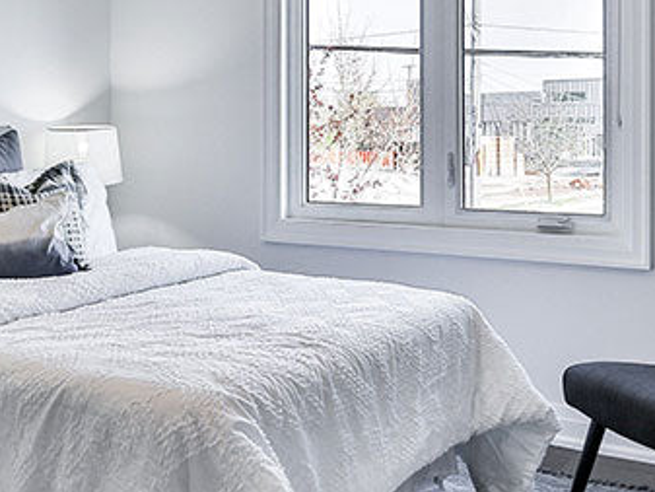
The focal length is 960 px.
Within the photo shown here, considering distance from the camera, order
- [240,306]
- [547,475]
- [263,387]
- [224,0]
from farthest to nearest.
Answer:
1. [224,0]
2. [547,475]
3. [240,306]
4. [263,387]

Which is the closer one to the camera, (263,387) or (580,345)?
(263,387)

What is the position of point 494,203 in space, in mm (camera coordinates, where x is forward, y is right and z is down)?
(3948, 643, -178)

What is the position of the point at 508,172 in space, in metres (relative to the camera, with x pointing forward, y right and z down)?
(3.91, 0.69, -0.30)

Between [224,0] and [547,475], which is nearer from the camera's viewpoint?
[547,475]

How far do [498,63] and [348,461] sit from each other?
2185 mm

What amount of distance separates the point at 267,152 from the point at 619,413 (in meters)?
1.93

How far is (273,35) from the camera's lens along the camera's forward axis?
4.24 meters

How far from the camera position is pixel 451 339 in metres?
2.68

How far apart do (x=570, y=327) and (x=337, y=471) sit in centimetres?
191

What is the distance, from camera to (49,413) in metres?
1.83

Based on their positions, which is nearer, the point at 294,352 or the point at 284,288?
the point at 294,352

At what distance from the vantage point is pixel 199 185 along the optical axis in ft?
14.7

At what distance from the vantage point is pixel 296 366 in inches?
81.5

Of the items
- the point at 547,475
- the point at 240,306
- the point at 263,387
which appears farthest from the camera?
the point at 547,475

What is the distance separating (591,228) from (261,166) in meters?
1.40

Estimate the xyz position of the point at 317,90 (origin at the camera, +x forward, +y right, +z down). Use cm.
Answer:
(430, -5, -70)

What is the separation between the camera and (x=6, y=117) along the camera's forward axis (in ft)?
13.3

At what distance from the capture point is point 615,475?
353 cm

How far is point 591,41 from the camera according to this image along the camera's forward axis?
3733 millimetres

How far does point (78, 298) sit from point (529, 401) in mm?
1244

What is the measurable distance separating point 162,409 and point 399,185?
252cm

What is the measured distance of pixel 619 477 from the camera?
138 inches
